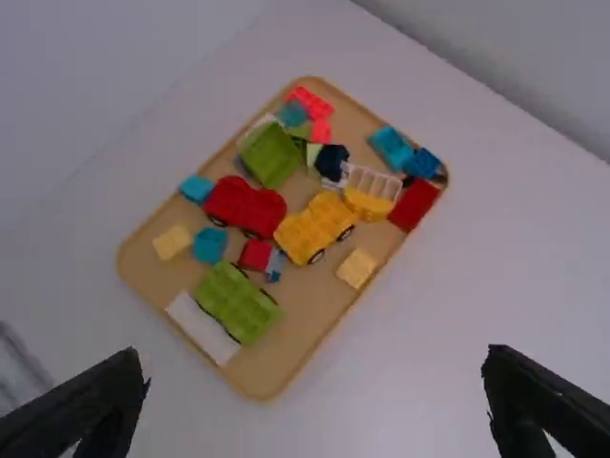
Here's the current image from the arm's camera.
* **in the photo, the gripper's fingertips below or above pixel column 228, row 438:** Above
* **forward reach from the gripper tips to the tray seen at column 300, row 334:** 26 cm
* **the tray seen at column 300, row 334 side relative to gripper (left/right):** Left
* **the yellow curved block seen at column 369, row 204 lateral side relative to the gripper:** Right
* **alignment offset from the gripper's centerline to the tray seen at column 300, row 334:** 2 cm left and 22 cm down
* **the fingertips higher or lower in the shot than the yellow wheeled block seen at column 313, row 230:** Lower
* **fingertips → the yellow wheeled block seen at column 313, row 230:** 35 cm
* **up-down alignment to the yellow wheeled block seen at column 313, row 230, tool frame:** 12 cm down
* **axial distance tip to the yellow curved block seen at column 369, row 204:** 35 cm
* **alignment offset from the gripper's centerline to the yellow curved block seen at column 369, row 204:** 7 cm right and 10 cm down
